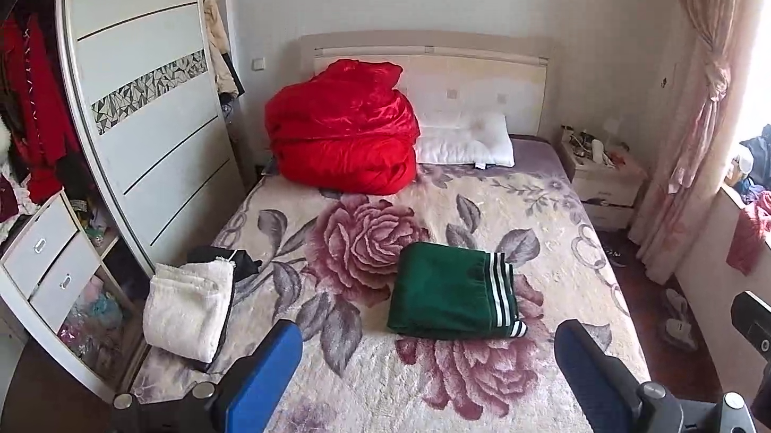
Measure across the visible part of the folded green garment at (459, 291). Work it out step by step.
Real size ≈ 33.0 cm
Edge pixels: (393, 291), (514, 291)
Apparent size = 514 − 393 = 121 px
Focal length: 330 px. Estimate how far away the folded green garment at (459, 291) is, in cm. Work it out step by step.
Depth = focal length × real size ÷ apparent size = 330 × 33.0 ÷ 121 = 90.0 cm
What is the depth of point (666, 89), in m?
1.457
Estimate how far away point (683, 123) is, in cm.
116.1
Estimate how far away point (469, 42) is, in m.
1.492
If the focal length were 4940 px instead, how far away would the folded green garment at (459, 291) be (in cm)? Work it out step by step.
Depth = focal length × real size ÷ apparent size = 4940 × 33.0 ÷ 121 = 1347.3 cm
